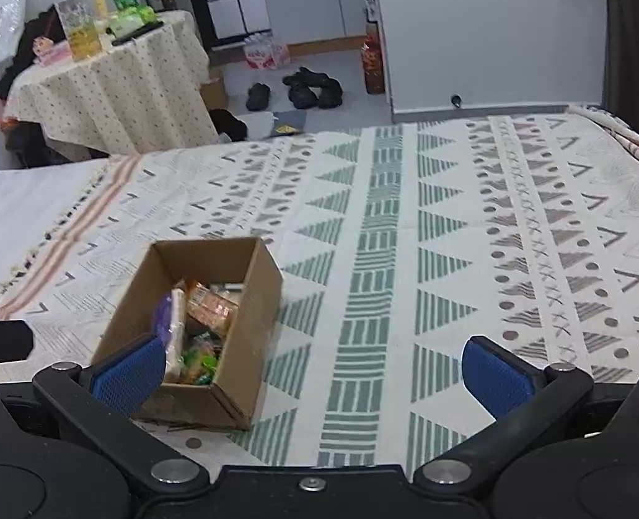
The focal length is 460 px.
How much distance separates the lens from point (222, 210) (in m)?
0.770

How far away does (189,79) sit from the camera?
114.2cm

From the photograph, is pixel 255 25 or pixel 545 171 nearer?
pixel 545 171

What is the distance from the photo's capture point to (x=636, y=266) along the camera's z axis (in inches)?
18.63

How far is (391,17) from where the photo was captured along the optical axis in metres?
1.556

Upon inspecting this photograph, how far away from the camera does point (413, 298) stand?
52.7 centimetres

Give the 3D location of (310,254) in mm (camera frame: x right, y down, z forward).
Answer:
(-12, -7, 625)

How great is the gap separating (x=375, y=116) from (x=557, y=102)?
0.784 m

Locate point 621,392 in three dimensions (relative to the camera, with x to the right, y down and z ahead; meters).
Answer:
(0.062, 0.029, 0.078)

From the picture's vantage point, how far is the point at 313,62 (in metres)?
2.601

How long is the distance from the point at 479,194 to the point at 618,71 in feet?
1.370

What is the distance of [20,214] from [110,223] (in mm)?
312

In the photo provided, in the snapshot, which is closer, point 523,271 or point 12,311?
point 523,271

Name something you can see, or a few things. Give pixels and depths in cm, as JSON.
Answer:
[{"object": "box", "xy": [261, 302], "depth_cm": 49.0}]

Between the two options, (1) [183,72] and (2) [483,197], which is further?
(1) [183,72]

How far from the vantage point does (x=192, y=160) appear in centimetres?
94.1

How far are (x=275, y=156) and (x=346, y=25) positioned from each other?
2.167 meters

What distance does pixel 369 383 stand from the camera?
17.90 inches
